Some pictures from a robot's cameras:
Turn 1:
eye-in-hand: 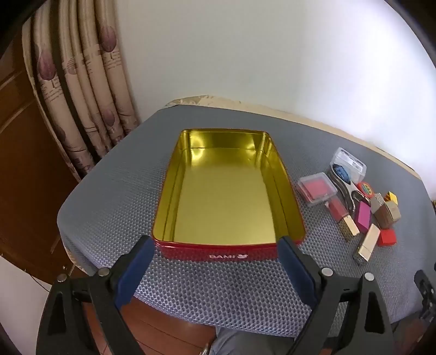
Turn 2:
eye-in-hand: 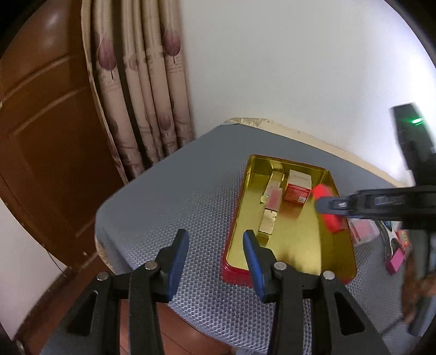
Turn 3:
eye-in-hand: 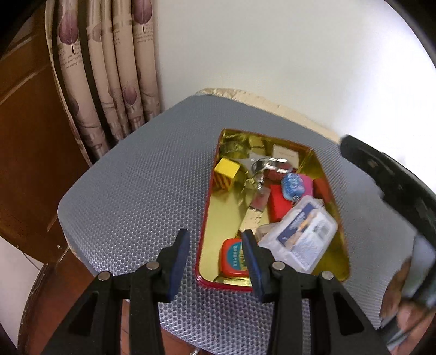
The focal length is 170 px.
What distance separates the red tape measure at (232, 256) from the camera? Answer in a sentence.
The photo places the red tape measure at (232, 256) at a depth of 6.5 inches.
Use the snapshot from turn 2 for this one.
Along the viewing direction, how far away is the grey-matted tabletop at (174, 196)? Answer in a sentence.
The distance between the lens and the grey-matted tabletop at (174, 196) is 12.3 inches.
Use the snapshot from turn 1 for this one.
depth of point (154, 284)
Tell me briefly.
The distance from the camera to point (154, 284) is 7.3 inches.
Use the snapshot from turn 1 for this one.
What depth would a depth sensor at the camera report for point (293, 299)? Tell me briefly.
The z-distance from the camera to point (293, 299) is 6.8 inches.
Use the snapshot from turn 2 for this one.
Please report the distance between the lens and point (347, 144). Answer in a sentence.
Seen from the camera, point (347, 144) lies at a depth of 16.7 inches.
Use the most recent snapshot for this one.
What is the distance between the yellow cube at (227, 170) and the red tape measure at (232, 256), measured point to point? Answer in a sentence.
The yellow cube at (227, 170) and the red tape measure at (232, 256) sit about 4.7 inches from each other.
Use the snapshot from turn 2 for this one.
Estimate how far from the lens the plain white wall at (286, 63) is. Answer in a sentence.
The distance from the camera to the plain white wall at (286, 63) is 15.5 inches.
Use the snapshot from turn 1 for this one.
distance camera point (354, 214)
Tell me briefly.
Point (354, 214) sits 9.6 inches from the camera.
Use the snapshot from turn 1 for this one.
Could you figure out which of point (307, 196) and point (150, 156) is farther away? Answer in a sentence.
Between point (307, 196) and point (150, 156), the greater distance from the camera belongs to point (150, 156).
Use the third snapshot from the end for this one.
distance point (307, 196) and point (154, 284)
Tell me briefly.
The straight-line distance between point (307, 196) and point (154, 284) is 11.5 inches.
